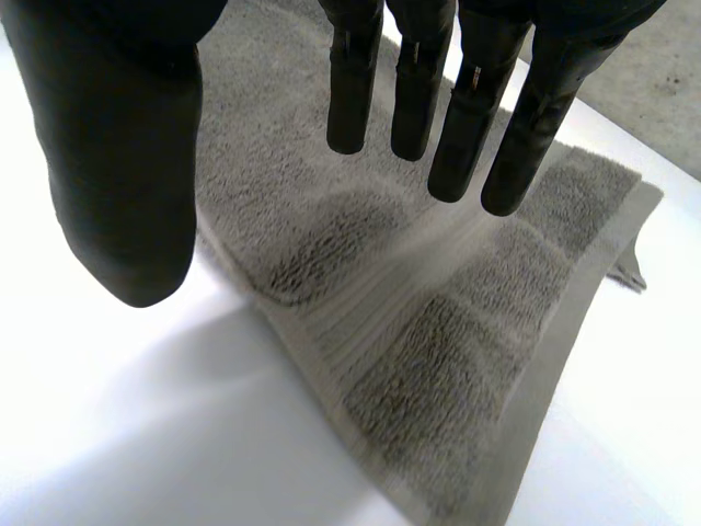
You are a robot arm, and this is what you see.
How far does the camera sit from point (676, 36) (cm)? A rough figure will do. Format: JSON
Answer:
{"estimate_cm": 54}
Find the distance between point (675, 41) and point (611, 146). I need it in cm. A rough figure will do. Format: JSON
Answer:
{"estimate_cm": 15}
What's the camera depth reading for point (697, 168) (cm)? A rough figure will do. Format: JSON
Answer:
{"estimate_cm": 56}
Is the separation between point (658, 117) and the camera under 20 cm? Format: JSON
Answer:
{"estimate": false}
Give an estimate of the distance between point (581, 110) and point (658, 117). I need it in cm. A rough figure will do. Format: JSON
Answer:
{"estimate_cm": 10}
